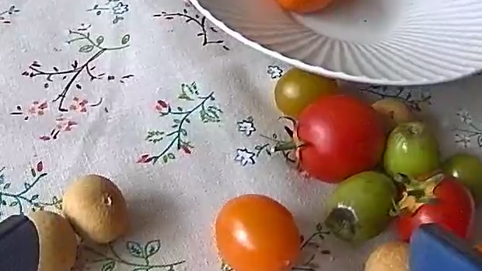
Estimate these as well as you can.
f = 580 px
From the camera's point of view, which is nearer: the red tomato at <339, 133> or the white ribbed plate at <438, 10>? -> Closer: the red tomato
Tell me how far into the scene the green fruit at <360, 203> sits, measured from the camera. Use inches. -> Roughly 9.0 in.
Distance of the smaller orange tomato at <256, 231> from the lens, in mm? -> I'd estimate 207 mm.
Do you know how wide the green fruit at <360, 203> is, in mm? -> It measures about 26 mm.
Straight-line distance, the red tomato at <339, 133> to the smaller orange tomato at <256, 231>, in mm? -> About 63 mm.
